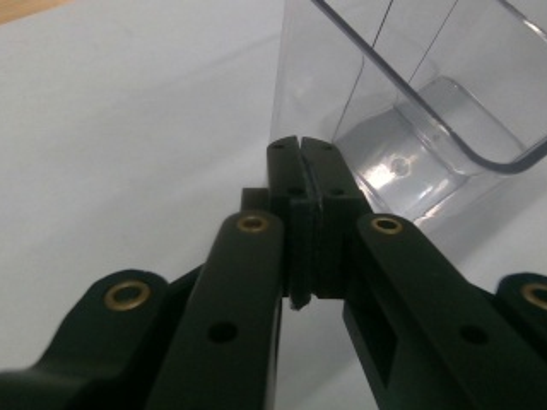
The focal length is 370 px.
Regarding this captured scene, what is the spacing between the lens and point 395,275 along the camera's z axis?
0.065 metres

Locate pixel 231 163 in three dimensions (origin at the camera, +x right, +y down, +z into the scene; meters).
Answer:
(-0.019, -0.019, 0.171)

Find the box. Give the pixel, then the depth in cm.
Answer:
(458, 94), 20.0 cm

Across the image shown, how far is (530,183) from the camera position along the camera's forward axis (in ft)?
0.591

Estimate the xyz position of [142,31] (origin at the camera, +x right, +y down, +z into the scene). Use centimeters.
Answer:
(-7.1, -9.4, 20.0)

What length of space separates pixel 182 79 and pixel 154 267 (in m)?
0.098

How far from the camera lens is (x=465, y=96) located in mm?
200

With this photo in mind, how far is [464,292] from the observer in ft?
0.201

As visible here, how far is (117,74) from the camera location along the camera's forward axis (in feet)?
0.612

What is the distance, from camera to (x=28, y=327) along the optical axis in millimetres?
136

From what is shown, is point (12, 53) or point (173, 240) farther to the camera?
point (12, 53)

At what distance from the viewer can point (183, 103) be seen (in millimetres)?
183

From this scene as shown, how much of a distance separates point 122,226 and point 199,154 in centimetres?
4.6

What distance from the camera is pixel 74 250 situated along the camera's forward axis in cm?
14.9

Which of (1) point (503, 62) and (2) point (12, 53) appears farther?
(1) point (503, 62)

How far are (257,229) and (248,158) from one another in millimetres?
98

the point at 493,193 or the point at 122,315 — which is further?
the point at 493,193
